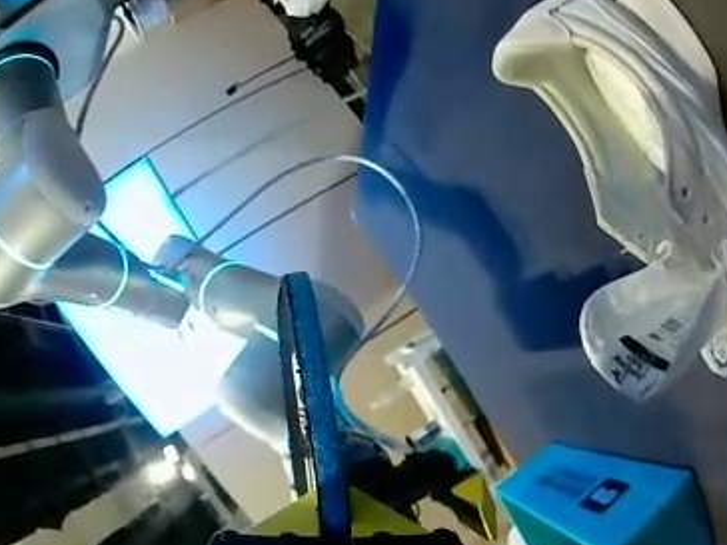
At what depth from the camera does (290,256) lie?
2188 millimetres

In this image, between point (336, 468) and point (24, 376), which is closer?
point (336, 468)

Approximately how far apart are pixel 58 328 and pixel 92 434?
144.1 cm

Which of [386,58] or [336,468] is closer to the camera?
[336,468]

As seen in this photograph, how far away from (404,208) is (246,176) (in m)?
1.691

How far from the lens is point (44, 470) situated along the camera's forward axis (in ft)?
10.418

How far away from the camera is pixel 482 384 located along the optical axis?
87.3cm

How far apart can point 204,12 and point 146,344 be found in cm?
220.3

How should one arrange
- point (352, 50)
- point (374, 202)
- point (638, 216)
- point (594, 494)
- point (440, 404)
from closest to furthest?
point (638, 216) < point (594, 494) < point (374, 202) < point (440, 404) < point (352, 50)

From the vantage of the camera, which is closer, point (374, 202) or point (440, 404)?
point (374, 202)

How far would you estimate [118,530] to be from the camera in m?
3.497

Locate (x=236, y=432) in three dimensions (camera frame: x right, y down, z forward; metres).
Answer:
(-0.693, 0.864, 2.115)

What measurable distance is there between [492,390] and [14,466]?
4.646 metres

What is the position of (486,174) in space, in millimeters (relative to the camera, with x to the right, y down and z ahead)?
(144, -117, 474)

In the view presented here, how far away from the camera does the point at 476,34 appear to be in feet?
1.128

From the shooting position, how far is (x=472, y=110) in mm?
424

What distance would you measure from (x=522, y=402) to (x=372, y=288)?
1.571m

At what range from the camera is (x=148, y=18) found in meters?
2.109

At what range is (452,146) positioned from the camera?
1.652 feet

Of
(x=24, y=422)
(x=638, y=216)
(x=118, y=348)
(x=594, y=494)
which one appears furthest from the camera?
(x=24, y=422)

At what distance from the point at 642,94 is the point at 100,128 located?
8.974ft

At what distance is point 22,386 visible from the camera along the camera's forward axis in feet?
11.371

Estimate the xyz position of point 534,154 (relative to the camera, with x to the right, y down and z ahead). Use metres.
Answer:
(0.166, -0.118, 0.379)
